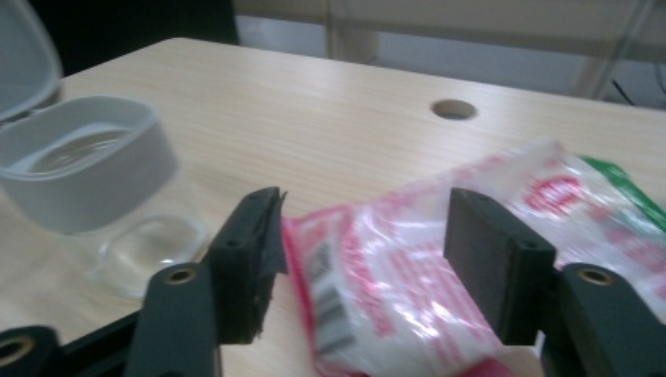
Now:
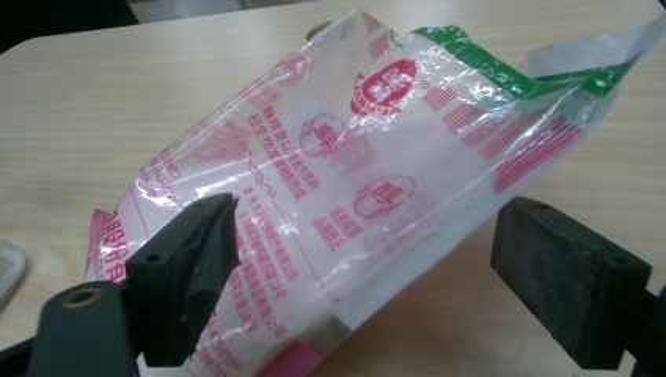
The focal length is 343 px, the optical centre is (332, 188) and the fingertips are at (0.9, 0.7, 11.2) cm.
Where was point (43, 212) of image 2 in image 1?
[211, 196]
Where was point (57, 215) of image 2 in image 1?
[224, 202]
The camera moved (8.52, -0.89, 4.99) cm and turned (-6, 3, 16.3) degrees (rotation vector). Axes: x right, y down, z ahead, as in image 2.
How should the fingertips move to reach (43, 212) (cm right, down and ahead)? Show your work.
In image 1: (211, 196)
Lens distortion: small
With the camera's turn undone = (211, 196) rotated by (6, -3, -16.3) degrees = (193, 197)
Parallax in x = 193 - 43 = 150 px
Pixels from centre = 193 - 332 = -139 px
Depth = (focal length × move right - pixels from centre × move ahead) / parallax = (343 × 8.52 - (-139) × 4.99) / 150 = (2922.36 - (-693.61)) / 150 = 3615.97 / 150 = 24.1 cm
Right of the camera ≈ -20.6 cm
Down from the camera ≈ 1.7 cm
Offset = (right, down, depth) - fingertips = (-20.6, 1.7, 24.1) - (0.9, 0.7, 11.2) = (-21.5, 1.0, 12.9) cm
Is that point where the fingertips would close? no
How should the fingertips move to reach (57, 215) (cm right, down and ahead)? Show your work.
In image 1: (224, 202)
Lens distortion: small
With the camera's turn undone = (224, 202) rotated by (6, -3, -16.3) degrees = (208, 199)
Parallax in x = 208 - 57 = 151 px
Pixels from centre = 208 - 332 = -124 px
Depth = (focal length × move right - pixels from centre × move ahead) / parallax = (343 × 8.52 - (-124) × 4.99) / 151 = (2922.36 - (-618.76)) / 151 = 3541.12 / 151 = 23.5 cm
Right of the camera ≈ -19.1 cm
Down from the camera ≈ 1.9 cm
Offset = (right, down, depth) - fingertips = (-19.1, 1.9, 23.5) - (0.9, 0.7, 11.2) = (-20.0, 1.2, 12.3) cm
Is that point where the fingertips would close? no
